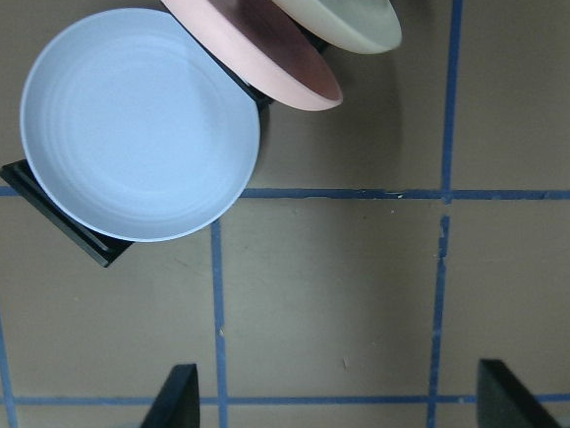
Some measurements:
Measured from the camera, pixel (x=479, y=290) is 494 millimetres away.
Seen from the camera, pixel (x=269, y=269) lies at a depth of 489 millimetres.
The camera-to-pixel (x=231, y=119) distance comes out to 426 millimetres.
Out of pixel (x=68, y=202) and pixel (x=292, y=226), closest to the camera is pixel (x=68, y=202).
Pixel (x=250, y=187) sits 470 millimetres from the camera.
